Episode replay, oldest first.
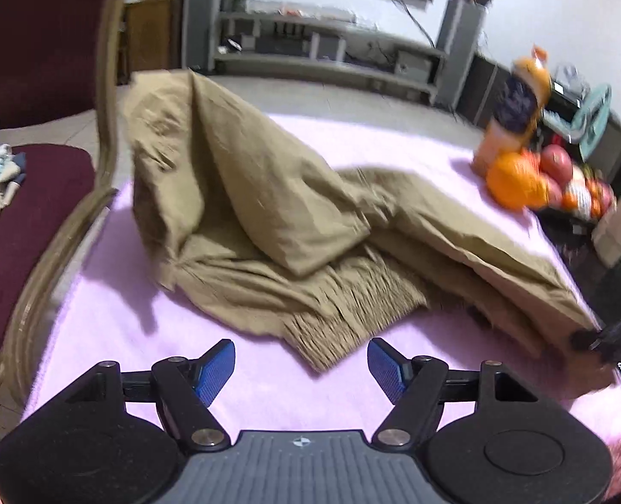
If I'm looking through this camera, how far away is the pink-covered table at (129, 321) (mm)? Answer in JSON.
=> {"answer_mm": 240}
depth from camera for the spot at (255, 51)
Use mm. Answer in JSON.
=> {"answer_mm": 1921}
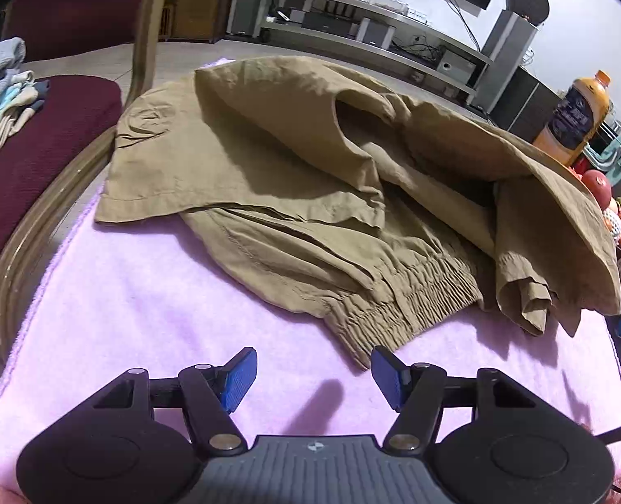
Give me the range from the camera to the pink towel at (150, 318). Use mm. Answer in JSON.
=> {"answer_mm": 171}
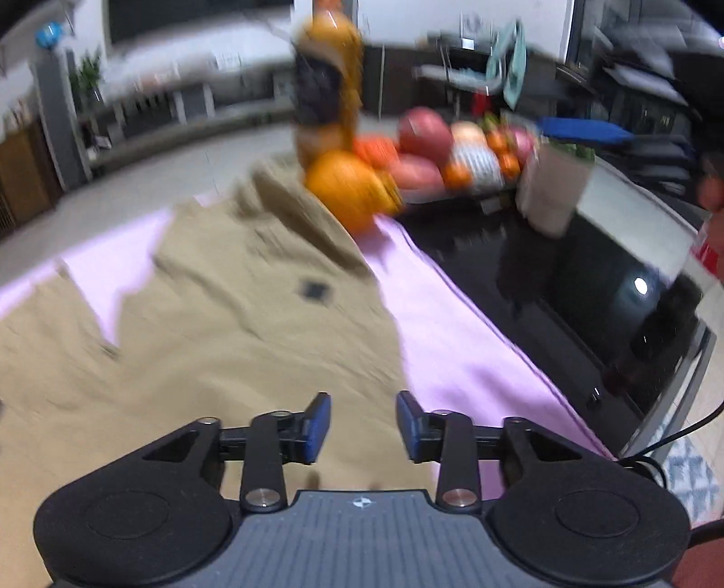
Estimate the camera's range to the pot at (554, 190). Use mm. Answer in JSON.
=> {"answer_mm": 381}
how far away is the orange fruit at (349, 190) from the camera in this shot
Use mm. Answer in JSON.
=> {"answer_mm": 346}
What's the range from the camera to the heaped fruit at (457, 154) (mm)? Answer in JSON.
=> {"answer_mm": 420}
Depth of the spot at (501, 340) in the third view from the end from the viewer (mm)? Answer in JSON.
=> {"answer_mm": 289}
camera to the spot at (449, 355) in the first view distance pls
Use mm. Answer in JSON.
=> {"answer_mm": 271}
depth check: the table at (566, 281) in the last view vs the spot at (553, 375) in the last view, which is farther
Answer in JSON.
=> {"answer": "table at (566, 281) in the last view"}
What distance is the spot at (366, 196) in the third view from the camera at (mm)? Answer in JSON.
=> {"answer_mm": 352}
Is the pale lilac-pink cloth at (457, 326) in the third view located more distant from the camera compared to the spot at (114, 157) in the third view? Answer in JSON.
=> {"answer": false}
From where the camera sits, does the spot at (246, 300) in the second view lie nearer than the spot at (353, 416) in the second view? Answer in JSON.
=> {"answer": false}
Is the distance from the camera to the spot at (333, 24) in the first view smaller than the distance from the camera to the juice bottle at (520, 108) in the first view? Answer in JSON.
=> {"answer": false}
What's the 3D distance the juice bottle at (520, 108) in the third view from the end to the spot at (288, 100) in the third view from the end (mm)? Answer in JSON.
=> {"answer_mm": 1558}
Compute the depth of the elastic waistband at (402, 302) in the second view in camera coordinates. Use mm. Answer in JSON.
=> {"answer_mm": 202}
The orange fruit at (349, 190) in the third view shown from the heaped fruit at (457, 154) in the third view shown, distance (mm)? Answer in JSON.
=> {"answer_mm": 190}
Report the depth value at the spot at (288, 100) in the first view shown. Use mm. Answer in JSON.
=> {"answer_mm": 1762}
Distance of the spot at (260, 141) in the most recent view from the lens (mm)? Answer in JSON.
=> {"answer_mm": 1742}
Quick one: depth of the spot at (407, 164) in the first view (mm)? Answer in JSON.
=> {"answer_mm": 522}
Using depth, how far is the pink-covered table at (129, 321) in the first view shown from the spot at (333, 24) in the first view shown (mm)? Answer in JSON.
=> {"answer_mm": 2241}
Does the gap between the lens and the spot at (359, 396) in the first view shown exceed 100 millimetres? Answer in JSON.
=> {"answer": true}
